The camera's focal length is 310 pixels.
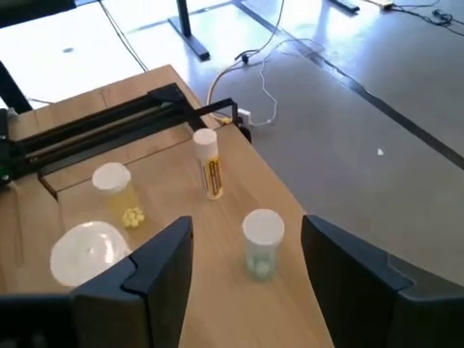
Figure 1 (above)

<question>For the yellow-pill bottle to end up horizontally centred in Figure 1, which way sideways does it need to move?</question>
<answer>Right</answer>
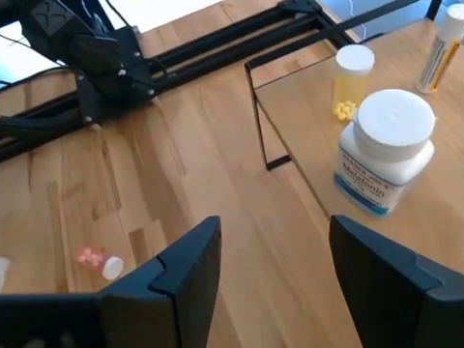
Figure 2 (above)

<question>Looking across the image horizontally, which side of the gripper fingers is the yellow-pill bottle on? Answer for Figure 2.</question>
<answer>Right</answer>
